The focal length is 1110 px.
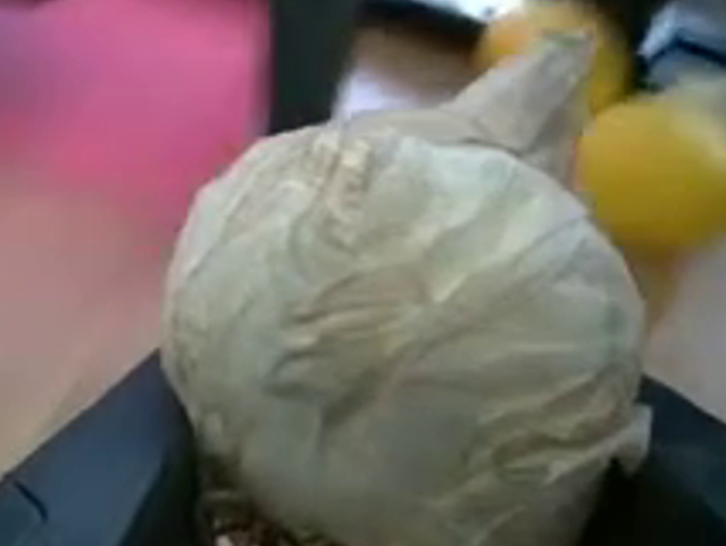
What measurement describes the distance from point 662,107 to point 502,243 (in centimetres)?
34.6

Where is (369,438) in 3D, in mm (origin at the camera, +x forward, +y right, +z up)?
(84, 0, -12)

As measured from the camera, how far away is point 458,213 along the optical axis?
85 mm

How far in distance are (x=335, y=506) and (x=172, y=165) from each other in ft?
0.967

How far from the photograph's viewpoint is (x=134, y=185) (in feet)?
1.233

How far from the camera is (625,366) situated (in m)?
0.087

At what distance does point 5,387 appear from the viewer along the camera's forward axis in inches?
11.95

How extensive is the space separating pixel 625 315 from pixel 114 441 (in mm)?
40

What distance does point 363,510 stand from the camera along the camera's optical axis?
86mm

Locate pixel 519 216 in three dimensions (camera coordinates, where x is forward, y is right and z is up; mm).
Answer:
(85, 12, 4)

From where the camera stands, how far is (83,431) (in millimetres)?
83

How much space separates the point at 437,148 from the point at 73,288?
0.266 m

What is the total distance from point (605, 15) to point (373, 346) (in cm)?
41.7

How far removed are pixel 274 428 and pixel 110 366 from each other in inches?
9.60

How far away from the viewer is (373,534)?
3.40 inches

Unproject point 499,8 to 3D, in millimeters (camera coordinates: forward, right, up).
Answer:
(496, 60, 119)

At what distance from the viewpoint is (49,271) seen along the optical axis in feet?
1.122

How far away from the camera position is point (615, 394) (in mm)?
86
